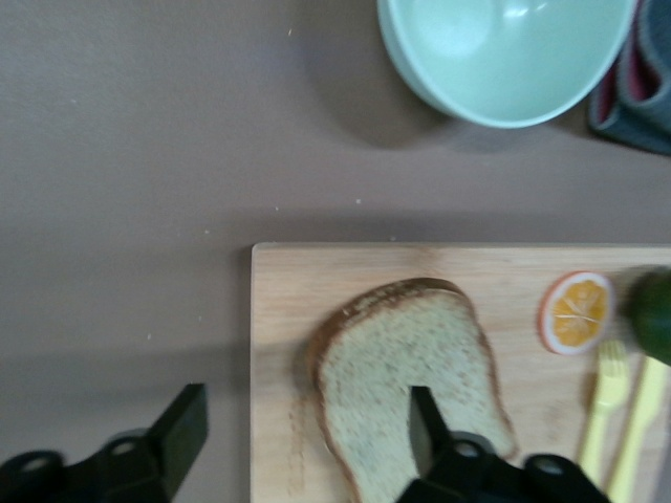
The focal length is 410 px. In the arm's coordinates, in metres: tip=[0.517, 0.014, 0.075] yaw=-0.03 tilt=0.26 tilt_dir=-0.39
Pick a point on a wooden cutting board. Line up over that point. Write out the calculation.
Wooden cutting board: pixel (283, 345)
Going straight down, the gripper lands at: (289, 336)
Offset right in the picture: about -0.003 m
Offset up in the picture: about -0.004 m
Picture right, in the arm's axes = (cos(yaw), sin(yaw)) = (cos(-0.03), sin(-0.03)) = (1.000, -0.030)
Picture up, in the arm's axes = (-sin(yaw), cos(yaw)) = (0.030, 1.000)
Move = offset right * picture right + offset up * picture up = -0.003 * (1.000, -0.030) + (-0.004) * (0.030, 1.000) = (-0.003, -0.004) m
New position = tip + move = (0.517, 0.014) + (-0.003, -0.004) = (0.514, 0.010) m
Distance to move = sqrt((-0.003)^2 + (-0.004)^2) = 0.005 m
Lined up before moving (within 0.02 m)? 0.005 < 0.02, so yes
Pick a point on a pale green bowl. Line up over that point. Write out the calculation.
Pale green bowl: pixel (502, 52)
Going straight down, the gripper lands at: (289, 336)
Offset right in the picture: about 0.121 m
Offset up in the picture: about 0.153 m
Picture right, in the arm's axes = (cos(yaw), sin(yaw)) = (cos(-0.03), sin(-0.03)) = (1.000, -0.030)
Picture up, in the arm's axes = (-sin(yaw), cos(yaw)) = (0.030, 1.000)
Move = offset right * picture right + offset up * picture up = 0.121 * (1.000, -0.030) + 0.153 * (0.030, 1.000) = (0.126, 0.149) m
New position = tip + move = (0.517, 0.014) + (0.126, 0.149) = (0.643, 0.163) m
Distance to move = sqrt(0.126^2 + 0.149^2) = 0.195 m
Lined up before moving (within 0.02 m)? 0.195 >= 0.02, so no
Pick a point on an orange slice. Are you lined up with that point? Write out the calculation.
Orange slice: pixel (576, 313)
Going straight down, the gripper lands at: (289, 336)
Offset right in the picture: about 0.190 m
Offset up in the picture: about -0.003 m
Picture right, in the arm's axes = (cos(yaw), sin(yaw)) = (cos(-0.03), sin(-0.03)) = (1.000, -0.030)
Picture up, in the arm's axes = (-sin(yaw), cos(yaw)) = (0.030, 1.000)
Move = offset right * picture right + offset up * picture up = 0.190 * (1.000, -0.030) + (-0.003) * (0.030, 1.000) = (0.190, -0.009) m
New position = tip + move = (0.517, 0.014) + (0.190, -0.009) = (0.707, 0.005) m
Distance to move = sqrt(0.190^2 + (-0.009)^2) = 0.190 m
Lined up (within 0.02 m)? 0.190 >= 0.02, so no
